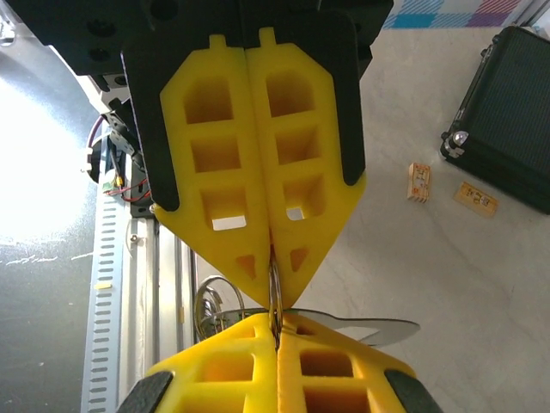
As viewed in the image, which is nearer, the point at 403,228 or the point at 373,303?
the point at 373,303

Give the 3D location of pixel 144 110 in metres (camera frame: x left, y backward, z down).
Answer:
(0.028, -0.074, -0.021)

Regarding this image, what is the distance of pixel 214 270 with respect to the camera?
1.514 ft

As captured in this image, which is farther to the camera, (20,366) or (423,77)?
(423,77)

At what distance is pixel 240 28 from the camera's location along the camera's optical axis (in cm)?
7.5

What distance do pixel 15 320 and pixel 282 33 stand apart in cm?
50.2

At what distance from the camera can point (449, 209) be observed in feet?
1.720

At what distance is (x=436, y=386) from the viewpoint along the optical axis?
0.428m

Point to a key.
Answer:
(378,329)

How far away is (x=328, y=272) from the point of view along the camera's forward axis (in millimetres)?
473

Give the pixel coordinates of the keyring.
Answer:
[275, 295]

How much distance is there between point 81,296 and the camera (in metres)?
0.436

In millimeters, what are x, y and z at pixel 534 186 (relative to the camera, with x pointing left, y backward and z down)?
(-391, -495, -32)

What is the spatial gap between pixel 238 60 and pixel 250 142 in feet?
0.060

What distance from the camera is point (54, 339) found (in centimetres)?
41.4

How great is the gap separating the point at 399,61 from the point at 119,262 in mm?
594

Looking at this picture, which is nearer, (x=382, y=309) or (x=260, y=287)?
(x=260, y=287)

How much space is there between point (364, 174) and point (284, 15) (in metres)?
0.041

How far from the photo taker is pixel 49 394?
0.392 meters
